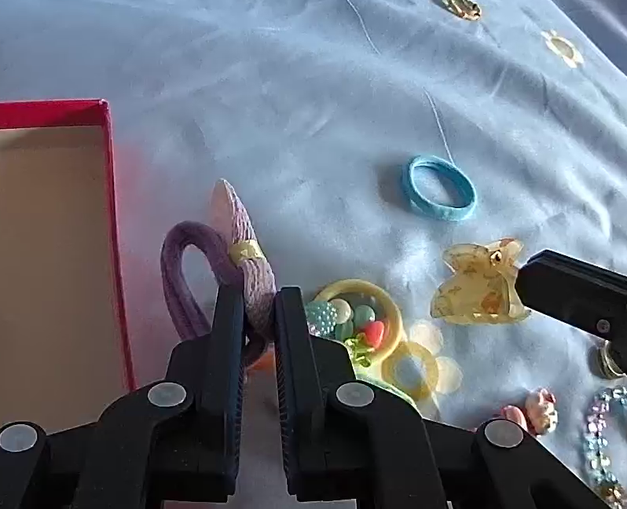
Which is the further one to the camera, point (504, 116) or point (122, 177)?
point (504, 116)

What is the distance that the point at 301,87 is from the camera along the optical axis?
0.748 feet

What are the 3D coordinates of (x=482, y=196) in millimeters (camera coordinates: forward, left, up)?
(241, -88, 28)

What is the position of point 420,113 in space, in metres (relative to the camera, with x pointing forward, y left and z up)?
(0.242, -0.057, 0.072)

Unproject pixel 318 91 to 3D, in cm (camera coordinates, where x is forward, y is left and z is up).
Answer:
(23.0, -0.3, 8.0)

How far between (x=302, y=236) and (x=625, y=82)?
374 mm

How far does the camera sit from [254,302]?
0.120 m

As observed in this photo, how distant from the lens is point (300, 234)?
0.666 feet

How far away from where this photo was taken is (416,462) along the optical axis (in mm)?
69

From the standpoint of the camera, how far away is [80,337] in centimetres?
15.6

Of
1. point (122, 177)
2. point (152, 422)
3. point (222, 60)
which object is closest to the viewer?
point (152, 422)

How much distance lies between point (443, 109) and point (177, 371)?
206 millimetres

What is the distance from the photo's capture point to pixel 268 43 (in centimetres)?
22.7

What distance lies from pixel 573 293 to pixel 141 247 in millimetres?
162

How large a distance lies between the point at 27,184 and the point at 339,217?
0.134 metres

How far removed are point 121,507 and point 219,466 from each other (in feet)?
0.063

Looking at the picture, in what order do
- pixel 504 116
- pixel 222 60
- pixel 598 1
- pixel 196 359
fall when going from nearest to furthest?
pixel 196 359 < pixel 222 60 < pixel 504 116 < pixel 598 1

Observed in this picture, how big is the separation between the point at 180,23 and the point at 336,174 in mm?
108

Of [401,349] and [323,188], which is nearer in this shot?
[401,349]

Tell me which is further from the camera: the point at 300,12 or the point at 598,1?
the point at 598,1

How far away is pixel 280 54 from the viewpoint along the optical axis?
0.227 meters

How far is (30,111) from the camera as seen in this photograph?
0.167 meters

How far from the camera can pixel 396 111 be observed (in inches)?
9.42
